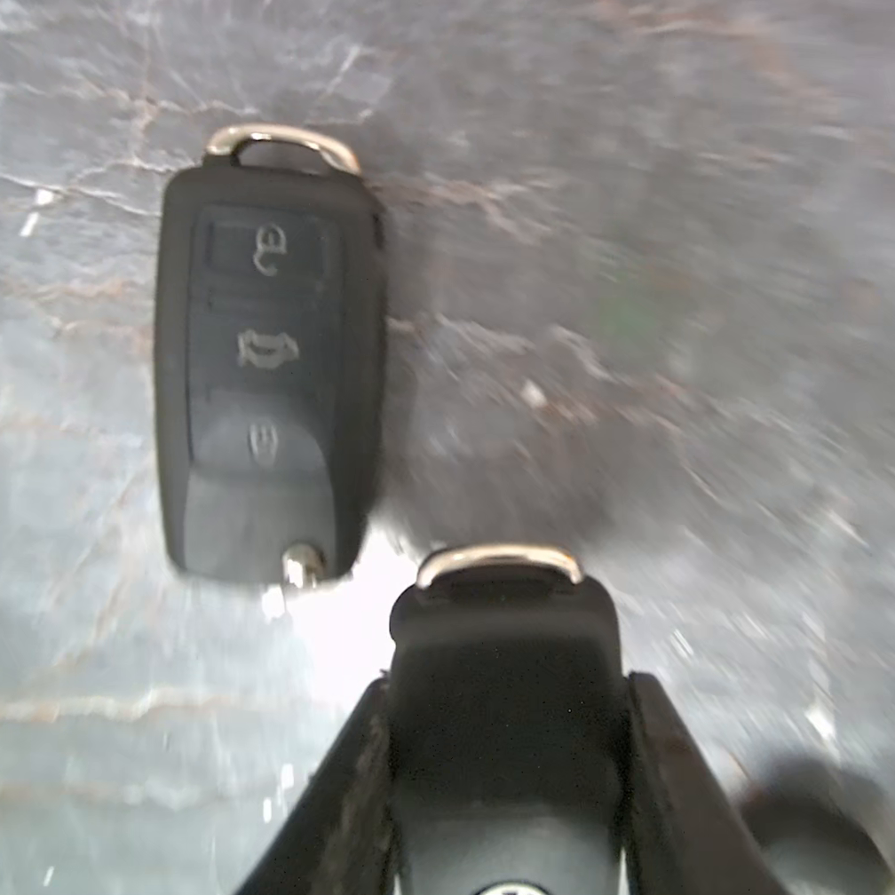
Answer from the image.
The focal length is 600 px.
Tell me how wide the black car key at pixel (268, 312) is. 3.4 cm
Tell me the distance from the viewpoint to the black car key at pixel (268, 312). 9.0 cm
